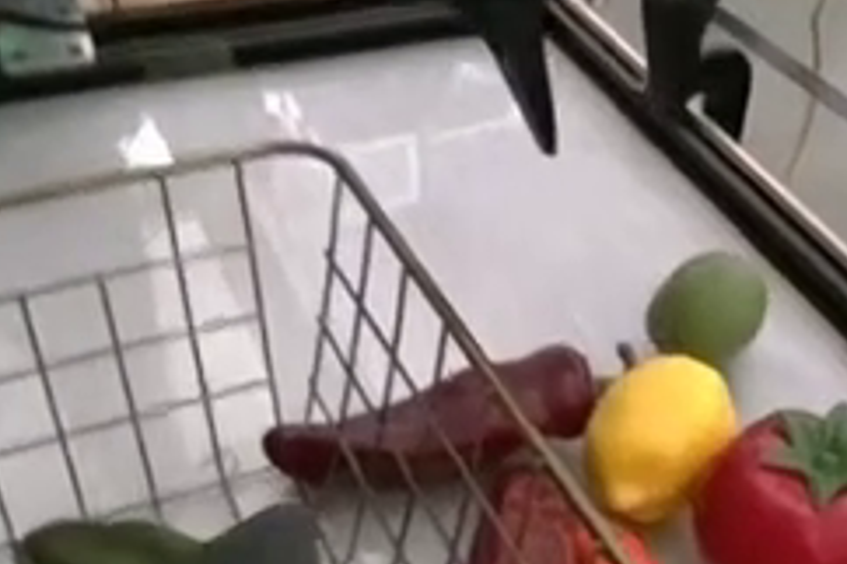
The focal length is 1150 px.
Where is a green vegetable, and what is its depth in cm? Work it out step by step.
Position in the image: (701, 317)
Endpoints: (663, 285), (757, 332)
Size in the image = √((757 − 663)² + (332 − 285)²) = 105 px
True size ≈ 4.5 cm
Depth = focal length × true size / size in the image = 1150 × 4.5 / 105 = 49.3 cm
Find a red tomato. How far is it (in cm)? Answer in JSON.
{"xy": [803, 502], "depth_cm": 36.1}
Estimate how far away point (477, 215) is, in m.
0.59
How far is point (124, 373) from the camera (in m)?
0.44
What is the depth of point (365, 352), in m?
0.50
